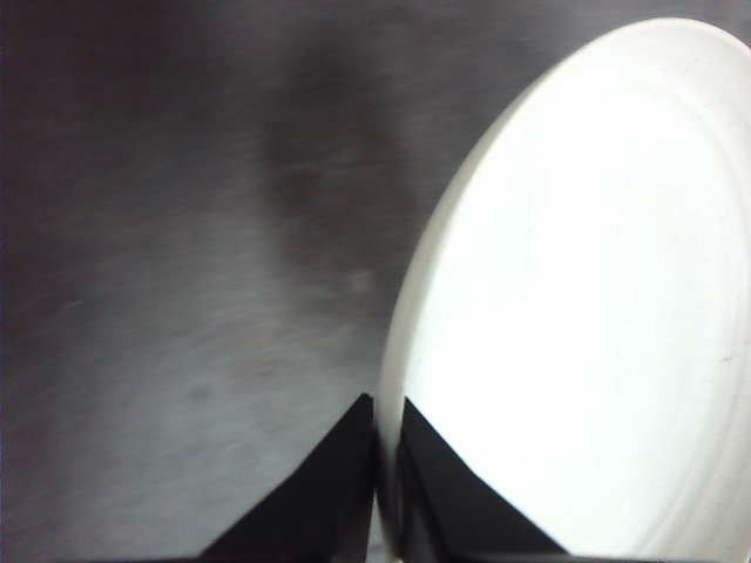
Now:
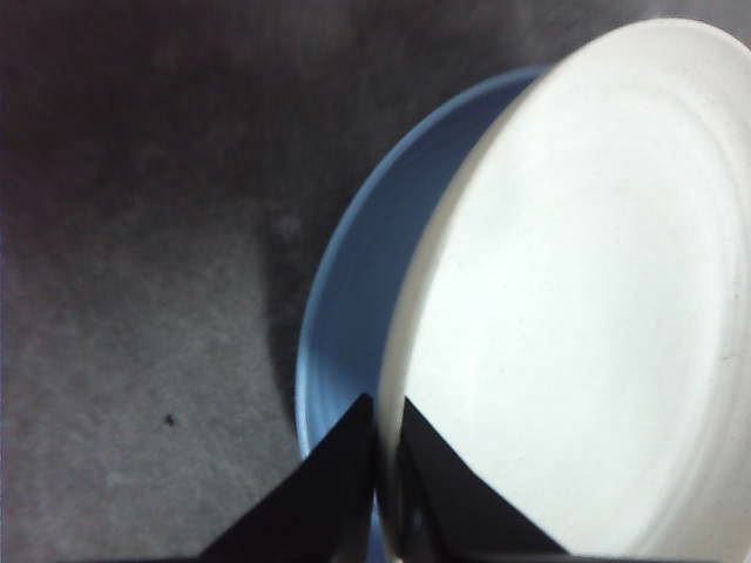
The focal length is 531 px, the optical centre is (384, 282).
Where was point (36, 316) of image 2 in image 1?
hidden
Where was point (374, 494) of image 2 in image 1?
on the gripper
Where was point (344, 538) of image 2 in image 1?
on the gripper
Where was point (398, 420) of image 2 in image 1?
on the gripper
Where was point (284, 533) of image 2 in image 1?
on the gripper
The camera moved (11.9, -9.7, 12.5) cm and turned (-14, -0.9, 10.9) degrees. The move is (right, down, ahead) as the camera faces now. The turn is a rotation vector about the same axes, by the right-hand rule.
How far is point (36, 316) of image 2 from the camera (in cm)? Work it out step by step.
Match in image 1: hidden, so can't triangulate
Estimated depth: about 14.4 cm
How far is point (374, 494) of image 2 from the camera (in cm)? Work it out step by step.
Match in image 1: it moves with the camera, so can't triangulate
Estimated depth: about 10.7 cm
